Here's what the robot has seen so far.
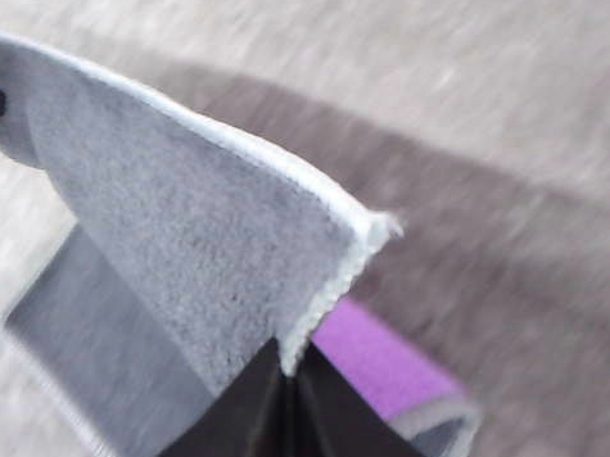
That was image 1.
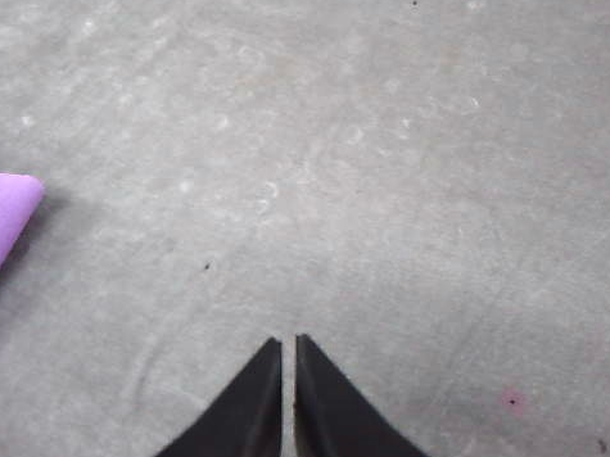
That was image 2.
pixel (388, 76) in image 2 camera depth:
37 centimeters
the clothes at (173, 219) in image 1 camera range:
18 centimeters
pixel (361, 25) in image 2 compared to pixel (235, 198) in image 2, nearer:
Pixel (235, 198) in image 2
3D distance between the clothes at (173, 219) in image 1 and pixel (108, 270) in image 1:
13 centimeters
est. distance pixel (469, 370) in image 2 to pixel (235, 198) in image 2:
15 centimeters
